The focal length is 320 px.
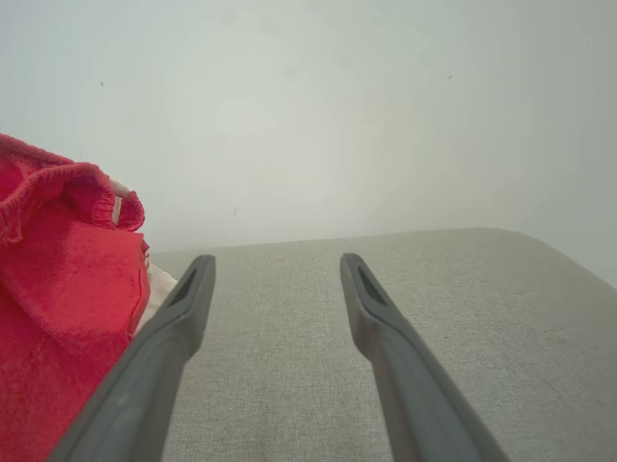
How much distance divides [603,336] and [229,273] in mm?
354

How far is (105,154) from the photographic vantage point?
515mm

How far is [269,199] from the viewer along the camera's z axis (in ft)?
1.848

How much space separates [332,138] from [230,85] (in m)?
0.183

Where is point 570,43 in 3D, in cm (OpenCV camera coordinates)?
(40.1, -28.7, 48.2)

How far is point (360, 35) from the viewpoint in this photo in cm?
46.6

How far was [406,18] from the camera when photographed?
0.460m

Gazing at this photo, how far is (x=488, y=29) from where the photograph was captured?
47.1 centimetres

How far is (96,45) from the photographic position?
44.9cm

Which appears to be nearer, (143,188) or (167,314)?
(167,314)

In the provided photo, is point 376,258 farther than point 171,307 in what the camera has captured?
Yes

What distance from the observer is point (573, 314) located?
291 mm

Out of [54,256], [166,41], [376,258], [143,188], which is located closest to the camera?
[54,256]

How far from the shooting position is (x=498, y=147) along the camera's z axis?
54.3cm

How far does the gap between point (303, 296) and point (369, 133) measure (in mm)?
325

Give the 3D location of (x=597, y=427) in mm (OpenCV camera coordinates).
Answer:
(182, 124, 197)

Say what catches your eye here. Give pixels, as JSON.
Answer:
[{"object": "garment", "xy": [6, 289]}]

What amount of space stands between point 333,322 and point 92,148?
506 mm
